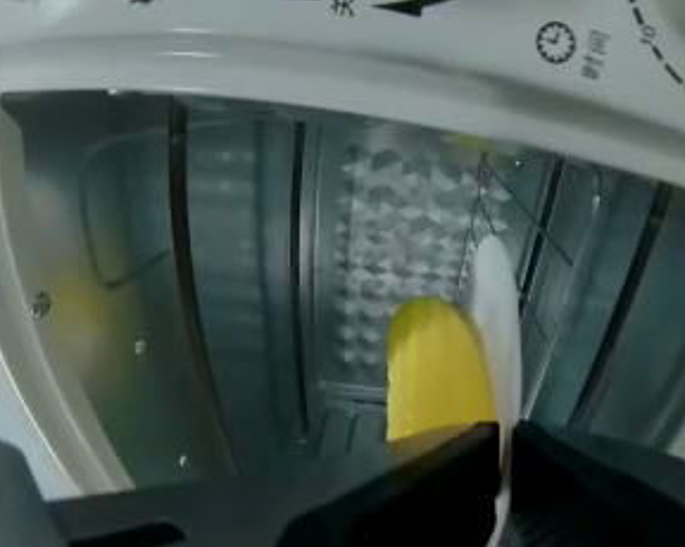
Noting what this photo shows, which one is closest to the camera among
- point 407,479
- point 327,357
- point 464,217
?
point 407,479

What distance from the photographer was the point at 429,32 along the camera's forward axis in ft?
0.15

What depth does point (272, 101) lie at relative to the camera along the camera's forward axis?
62 mm

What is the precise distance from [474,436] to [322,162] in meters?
0.27

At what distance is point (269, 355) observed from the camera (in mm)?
383

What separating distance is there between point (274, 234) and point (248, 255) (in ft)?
0.11

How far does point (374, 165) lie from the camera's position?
305 millimetres

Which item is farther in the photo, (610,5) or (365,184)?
(365,184)

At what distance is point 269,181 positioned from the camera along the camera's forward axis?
310 millimetres

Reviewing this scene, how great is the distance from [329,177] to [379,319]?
0.15m

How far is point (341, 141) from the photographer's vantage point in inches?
11.91

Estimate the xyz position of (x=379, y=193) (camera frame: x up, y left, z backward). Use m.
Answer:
(0.069, -0.030, -0.315)

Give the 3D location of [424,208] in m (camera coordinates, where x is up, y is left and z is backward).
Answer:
(0.058, -0.069, -0.310)

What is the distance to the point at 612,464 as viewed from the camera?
5.9cm

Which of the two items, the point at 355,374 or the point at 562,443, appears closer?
the point at 562,443

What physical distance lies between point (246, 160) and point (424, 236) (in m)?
0.17

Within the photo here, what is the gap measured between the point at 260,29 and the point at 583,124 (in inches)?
2.14

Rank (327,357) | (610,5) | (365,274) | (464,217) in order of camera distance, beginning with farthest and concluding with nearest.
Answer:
(327,357), (365,274), (464,217), (610,5)

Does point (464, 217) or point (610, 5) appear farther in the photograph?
point (464, 217)

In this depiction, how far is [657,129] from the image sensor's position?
0.04 meters

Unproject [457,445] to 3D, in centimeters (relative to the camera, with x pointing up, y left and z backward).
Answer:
(-4.6, -2.7, -8.7)

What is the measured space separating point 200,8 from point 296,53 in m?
0.02

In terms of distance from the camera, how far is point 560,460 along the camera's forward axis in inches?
2.74
